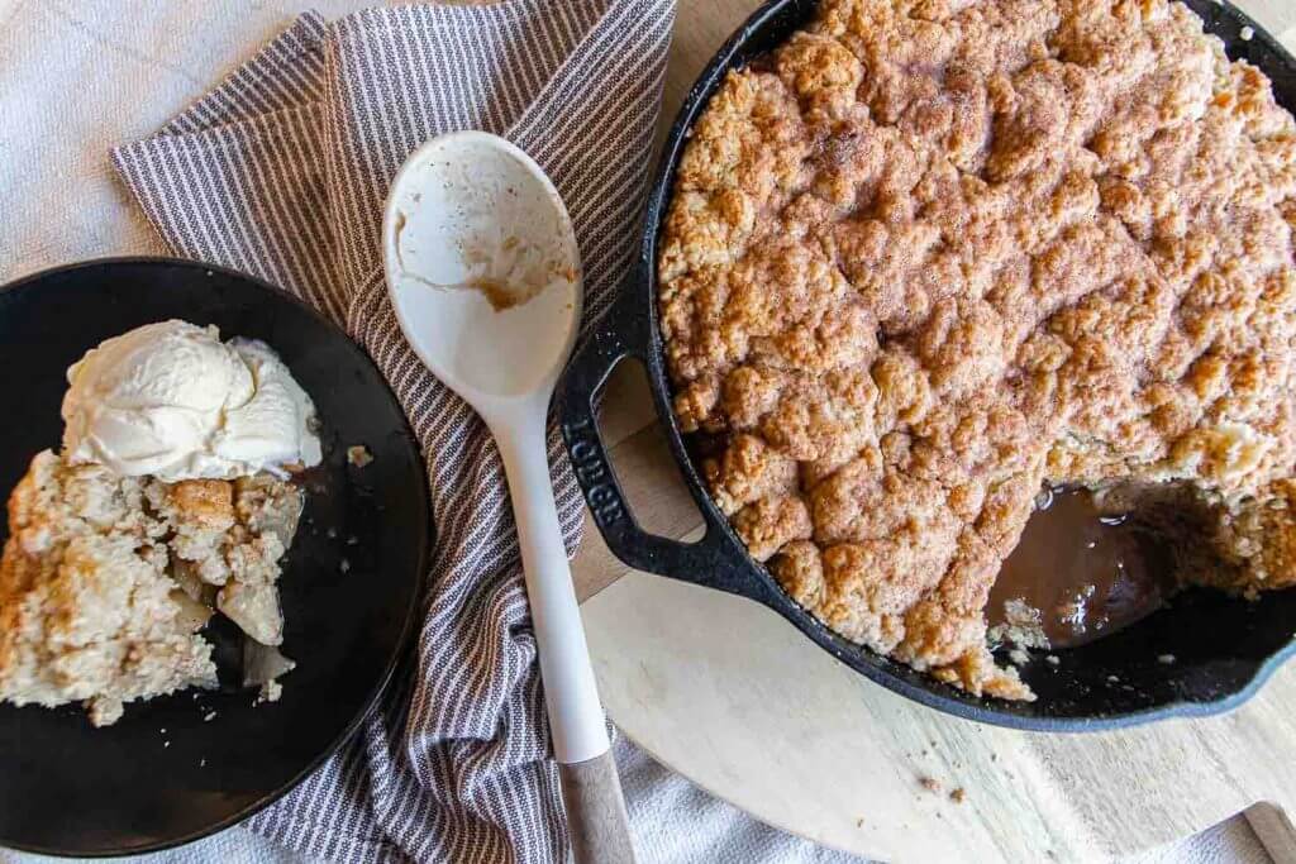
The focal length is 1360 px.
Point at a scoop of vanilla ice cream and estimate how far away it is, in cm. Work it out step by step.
Position in the image: (186, 406)
Endpoints: (65, 395), (311, 416)
Apparent size = √((311 − 65)² + (416 − 395)²) = 247 px
Real size ≈ 8.6 cm
Distance = focal length × real size / apparent size = 1360 × 8.6 / 247 = 47.4 cm
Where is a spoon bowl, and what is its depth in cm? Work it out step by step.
Position in the image: (484, 267)
Endpoints: (452, 132), (511, 396)
Apparent size = √((511 − 452)² + (396 − 132)²) = 271 px
Real size ≈ 9.3 cm
Distance = focal length × real size / apparent size = 1360 × 9.3 / 271 = 46.7 cm
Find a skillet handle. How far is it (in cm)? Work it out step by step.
Position in the image: (603, 480)
Endpoints: (585, 342), (686, 581)
Apparent size = √((686 − 585)² + (581 − 342)²) = 259 px
Real size ≈ 7.8 cm
Distance = focal length × real size / apparent size = 1360 × 7.8 / 259 = 41.0 cm
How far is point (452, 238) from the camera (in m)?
0.468
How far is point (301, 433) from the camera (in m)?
0.488
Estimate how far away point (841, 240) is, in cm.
41.4
